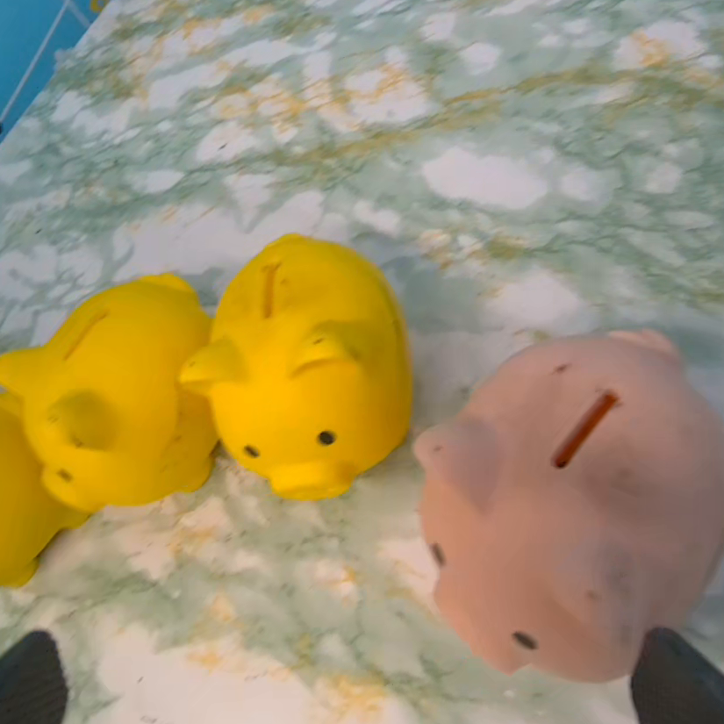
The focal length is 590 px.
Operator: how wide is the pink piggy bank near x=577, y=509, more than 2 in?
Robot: Yes
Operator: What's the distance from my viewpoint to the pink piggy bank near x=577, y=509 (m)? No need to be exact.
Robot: 0.18 m
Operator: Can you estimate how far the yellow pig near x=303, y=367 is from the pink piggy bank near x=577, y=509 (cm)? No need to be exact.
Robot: 11 cm
